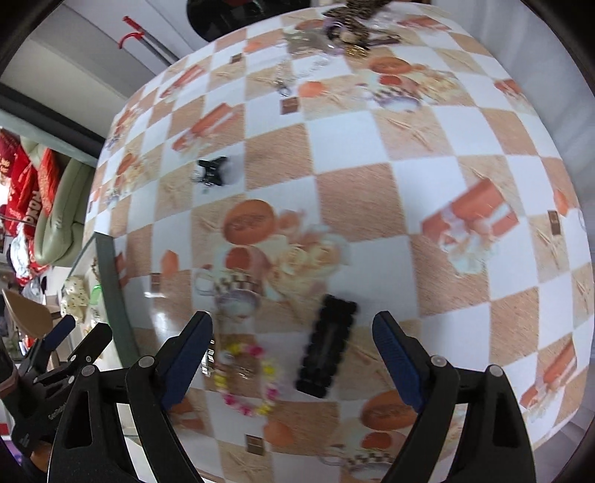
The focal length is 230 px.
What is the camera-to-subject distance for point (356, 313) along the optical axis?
0.535 feet

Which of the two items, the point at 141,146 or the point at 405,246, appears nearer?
the point at 405,246

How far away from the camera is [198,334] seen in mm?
99

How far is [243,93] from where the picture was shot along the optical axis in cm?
23.5

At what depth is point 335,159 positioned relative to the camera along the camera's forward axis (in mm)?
186

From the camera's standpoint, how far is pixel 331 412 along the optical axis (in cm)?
15.5

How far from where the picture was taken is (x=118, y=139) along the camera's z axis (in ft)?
1.096

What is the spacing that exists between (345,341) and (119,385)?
14.8 cm

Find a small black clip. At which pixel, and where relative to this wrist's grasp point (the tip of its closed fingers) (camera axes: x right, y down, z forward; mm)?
[212, 171], offset (-80, -118, 77)

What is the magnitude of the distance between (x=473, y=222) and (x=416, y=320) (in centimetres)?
9.4

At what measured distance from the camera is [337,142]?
188 millimetres

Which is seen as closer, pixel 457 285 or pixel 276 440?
pixel 457 285

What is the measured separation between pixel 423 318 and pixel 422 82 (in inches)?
9.62

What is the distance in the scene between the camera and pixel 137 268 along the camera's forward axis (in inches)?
9.63

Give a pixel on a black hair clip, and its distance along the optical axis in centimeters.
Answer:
[328,352], 16.0 centimeters

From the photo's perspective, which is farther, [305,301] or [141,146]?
[141,146]

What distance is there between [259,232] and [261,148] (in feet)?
0.288

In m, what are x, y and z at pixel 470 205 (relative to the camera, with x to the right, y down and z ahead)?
(0.149, -0.040, 0.145)

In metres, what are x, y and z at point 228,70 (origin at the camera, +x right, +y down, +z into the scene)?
(-0.096, -0.280, 0.256)

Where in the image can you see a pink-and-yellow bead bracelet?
[248,379]
